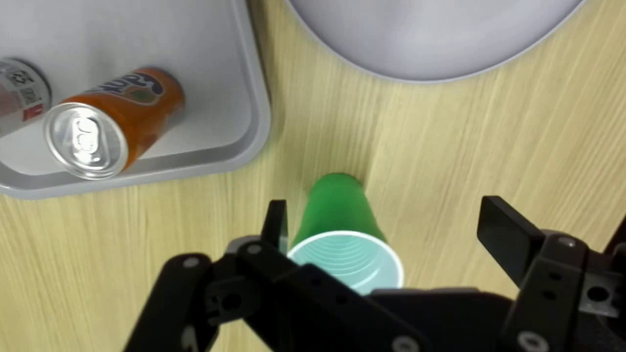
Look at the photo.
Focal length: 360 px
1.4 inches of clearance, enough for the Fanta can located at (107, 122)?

nope

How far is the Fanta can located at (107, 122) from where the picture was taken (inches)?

8.8

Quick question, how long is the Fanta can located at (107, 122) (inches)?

4.3

